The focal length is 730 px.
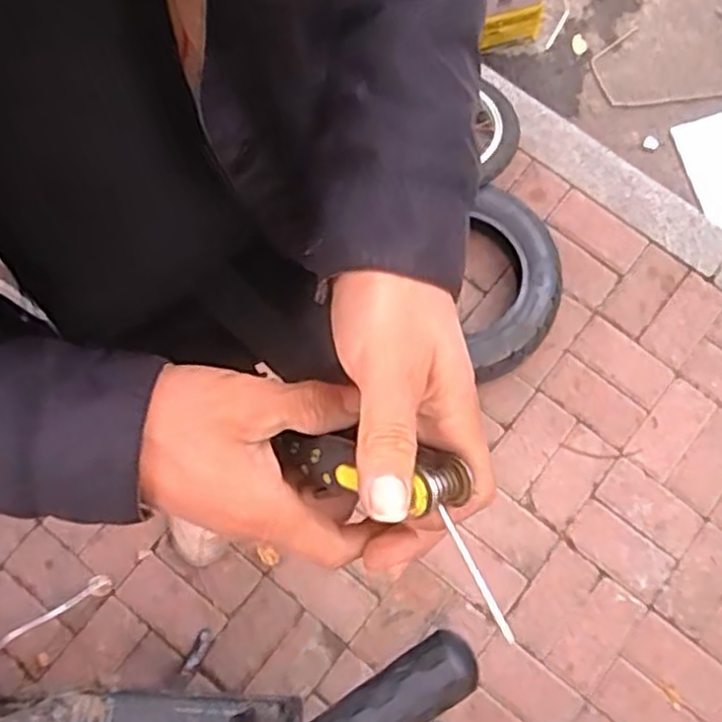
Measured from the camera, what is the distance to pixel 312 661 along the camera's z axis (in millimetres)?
1311

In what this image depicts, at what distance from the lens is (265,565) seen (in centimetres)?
136.4

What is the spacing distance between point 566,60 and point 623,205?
0.457 metres

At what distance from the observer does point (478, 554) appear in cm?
133.4

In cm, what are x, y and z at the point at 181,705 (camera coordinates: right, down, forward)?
(-25.2, 49.8, 107.4)

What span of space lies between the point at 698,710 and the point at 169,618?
947 mm

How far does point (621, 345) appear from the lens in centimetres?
140.5

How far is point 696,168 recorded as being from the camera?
5.183 ft

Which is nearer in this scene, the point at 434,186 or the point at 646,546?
the point at 434,186

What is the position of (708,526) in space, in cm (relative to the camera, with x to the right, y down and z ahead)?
(65.2, 30.6, 130.1)

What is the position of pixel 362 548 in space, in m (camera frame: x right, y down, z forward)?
(0.003, 0.091, 0.354)

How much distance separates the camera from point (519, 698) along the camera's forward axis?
1.261m

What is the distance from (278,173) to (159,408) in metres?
0.125

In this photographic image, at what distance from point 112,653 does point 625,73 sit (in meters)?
1.630

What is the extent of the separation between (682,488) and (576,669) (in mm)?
382

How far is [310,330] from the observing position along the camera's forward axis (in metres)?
0.562

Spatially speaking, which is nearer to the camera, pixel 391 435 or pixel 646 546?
pixel 391 435

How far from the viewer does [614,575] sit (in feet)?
4.200

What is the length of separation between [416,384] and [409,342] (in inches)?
0.69

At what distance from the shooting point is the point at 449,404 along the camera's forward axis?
0.316 m
